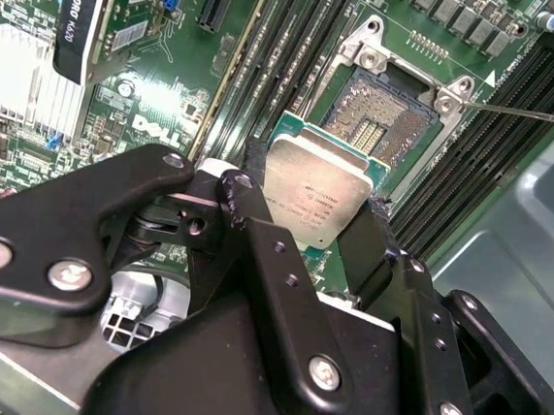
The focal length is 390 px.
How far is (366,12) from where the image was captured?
17.4 cm

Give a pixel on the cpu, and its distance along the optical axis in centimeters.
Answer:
[314, 195], 14.6 centimeters

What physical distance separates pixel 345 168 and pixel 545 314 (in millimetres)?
121

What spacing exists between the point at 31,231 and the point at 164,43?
0.144 meters

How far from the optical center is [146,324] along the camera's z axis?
0.290m

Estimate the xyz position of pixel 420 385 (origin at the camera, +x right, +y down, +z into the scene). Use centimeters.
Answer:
(2.7, 3.4, 7.1)

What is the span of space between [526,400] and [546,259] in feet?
0.399

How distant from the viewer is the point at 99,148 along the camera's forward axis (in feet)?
0.686

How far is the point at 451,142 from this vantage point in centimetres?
20.6

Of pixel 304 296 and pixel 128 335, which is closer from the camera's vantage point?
pixel 304 296

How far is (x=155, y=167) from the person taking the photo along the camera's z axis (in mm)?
99

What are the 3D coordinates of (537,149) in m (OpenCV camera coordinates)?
(0.144, -0.032, 0.208)

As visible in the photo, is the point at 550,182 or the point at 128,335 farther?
the point at 128,335

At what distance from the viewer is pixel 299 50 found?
0.182 m

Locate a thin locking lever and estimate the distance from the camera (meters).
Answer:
[528,114], 0.151 meters

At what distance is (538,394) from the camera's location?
87 millimetres

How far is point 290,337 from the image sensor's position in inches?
2.52

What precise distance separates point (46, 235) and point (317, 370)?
5.1 cm
